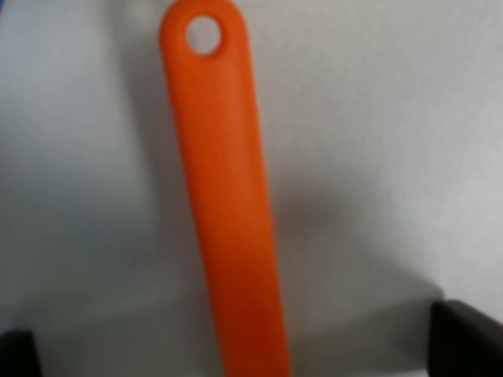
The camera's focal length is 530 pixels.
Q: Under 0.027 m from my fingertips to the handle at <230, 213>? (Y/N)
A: N
